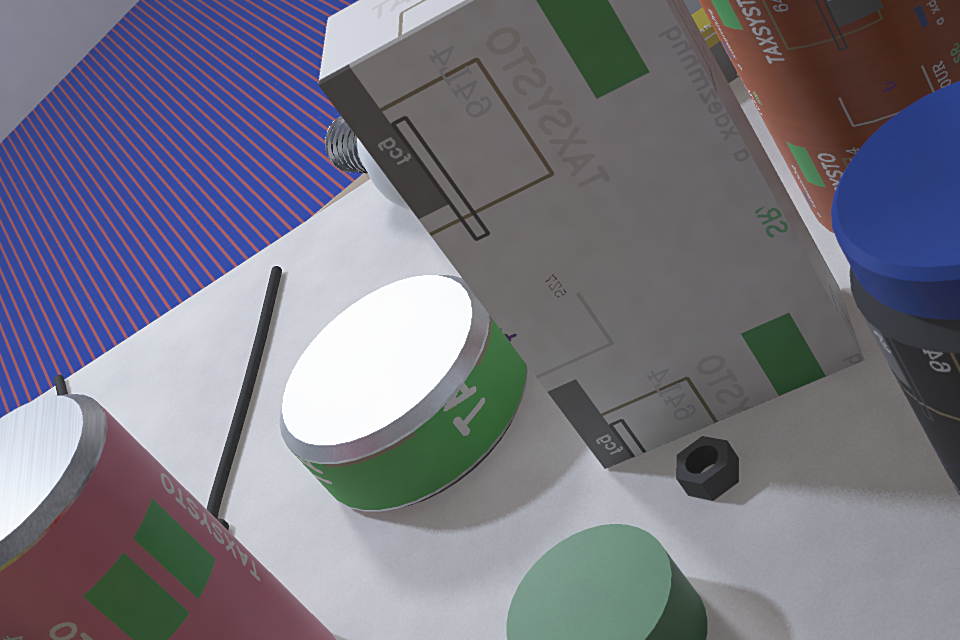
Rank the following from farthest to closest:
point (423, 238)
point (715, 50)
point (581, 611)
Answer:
1. point (423, 238)
2. point (715, 50)
3. point (581, 611)

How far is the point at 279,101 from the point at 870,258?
2525 millimetres

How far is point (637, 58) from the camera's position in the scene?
363 millimetres

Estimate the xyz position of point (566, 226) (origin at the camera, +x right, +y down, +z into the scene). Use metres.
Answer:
(0.023, -0.025, 0.394)

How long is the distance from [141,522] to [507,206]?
128 millimetres

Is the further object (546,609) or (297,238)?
(297,238)

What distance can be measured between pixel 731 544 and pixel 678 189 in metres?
0.100

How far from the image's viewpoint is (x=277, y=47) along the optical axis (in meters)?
2.947

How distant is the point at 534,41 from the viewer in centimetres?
35.9

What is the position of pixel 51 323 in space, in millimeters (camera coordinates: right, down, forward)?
(-760, 6, 2585)

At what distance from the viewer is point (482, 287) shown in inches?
16.01

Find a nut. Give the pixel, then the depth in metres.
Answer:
(701, 460), 0.428 metres

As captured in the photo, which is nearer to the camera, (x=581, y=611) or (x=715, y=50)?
(x=581, y=611)

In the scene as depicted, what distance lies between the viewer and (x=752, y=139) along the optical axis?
40.2 centimetres

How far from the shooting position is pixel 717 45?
22.01 inches

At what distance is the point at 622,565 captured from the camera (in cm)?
38.9

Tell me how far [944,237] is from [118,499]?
21.7 cm

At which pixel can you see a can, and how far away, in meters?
[402, 394], 0.475 meters

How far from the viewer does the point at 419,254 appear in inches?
23.72
